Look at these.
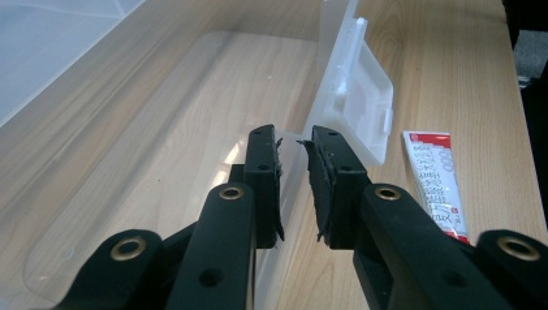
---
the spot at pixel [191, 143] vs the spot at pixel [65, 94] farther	spot at pixel [65, 94]
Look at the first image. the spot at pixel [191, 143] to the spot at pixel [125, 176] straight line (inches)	2.3
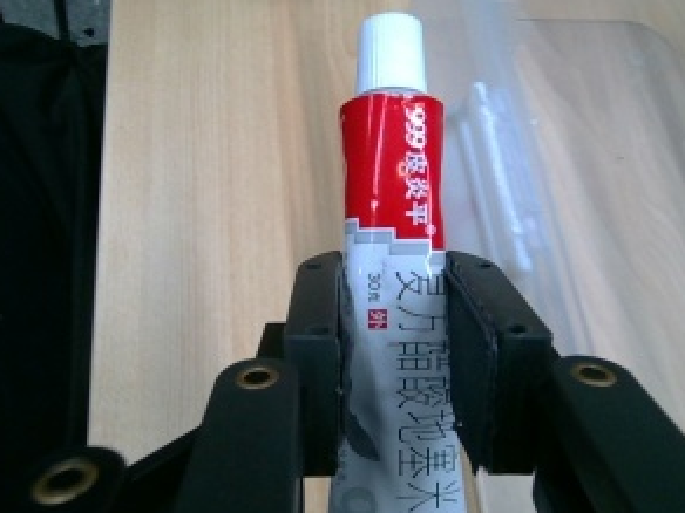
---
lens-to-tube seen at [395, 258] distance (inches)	3.7
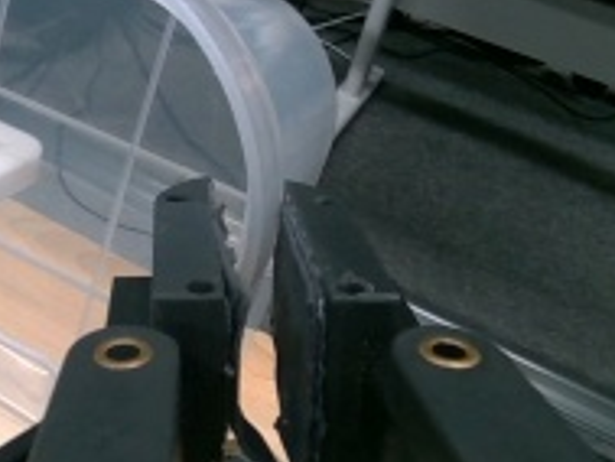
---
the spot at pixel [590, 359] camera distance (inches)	52.9
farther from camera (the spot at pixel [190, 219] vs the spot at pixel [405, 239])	spot at pixel [405, 239]
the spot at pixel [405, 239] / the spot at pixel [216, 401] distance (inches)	53.8
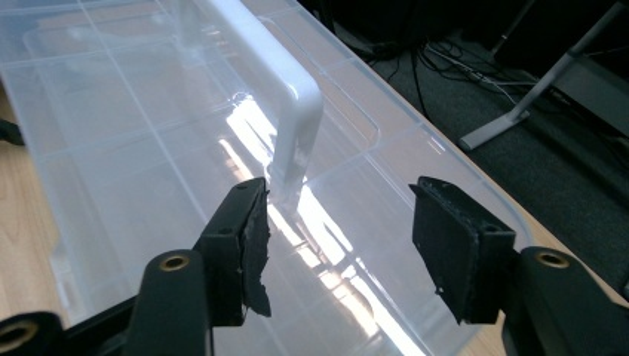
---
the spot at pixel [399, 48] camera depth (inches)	63.9
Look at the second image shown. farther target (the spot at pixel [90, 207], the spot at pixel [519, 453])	spot at pixel [90, 207]
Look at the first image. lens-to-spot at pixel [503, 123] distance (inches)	9.2
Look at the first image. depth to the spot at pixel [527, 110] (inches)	9.8
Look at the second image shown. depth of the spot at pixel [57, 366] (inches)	8.5
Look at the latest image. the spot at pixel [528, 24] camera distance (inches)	65.0
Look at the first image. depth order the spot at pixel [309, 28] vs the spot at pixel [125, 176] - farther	spot at pixel [309, 28]
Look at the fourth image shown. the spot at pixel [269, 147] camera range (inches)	14.1
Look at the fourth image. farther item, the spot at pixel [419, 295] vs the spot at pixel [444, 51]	spot at pixel [444, 51]
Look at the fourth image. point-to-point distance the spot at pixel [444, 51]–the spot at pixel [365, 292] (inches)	72.7
